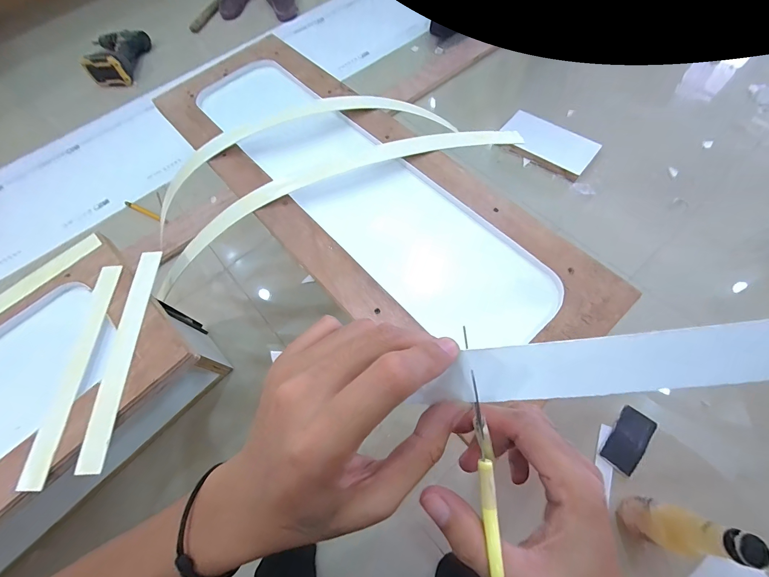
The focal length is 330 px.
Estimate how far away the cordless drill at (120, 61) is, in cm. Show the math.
Opposite edges: (81, 64), (150, 38)
Physical size ≈ 22.4 cm
Size in pixels = √((150 - 81)² + (64 - 38)²) = 74 px
Depth = focal length · physical size / size in pixels = 330 · 22.4 / 74 = 99.9 cm
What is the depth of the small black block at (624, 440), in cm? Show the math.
Opposite edges: (644, 414), (615, 469)
Physical size ≈ 10.0 cm
Size in pixels = √((644 - 615)² + (469 - 414)²) = 62 px
Depth = focal length · physical size / size in pixels = 330 · 10.0 / 62 = 53.2 cm
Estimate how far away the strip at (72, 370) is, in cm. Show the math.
Opposite edges: (113, 266), (28, 492)
Physical size ≈ 26.5 cm
Size in pixels = √((113 - 28)² + (492 - 266)²) = 241 px
Depth = focal length · physical size / size in pixels = 330 · 26.5 / 241 = 36.3 cm
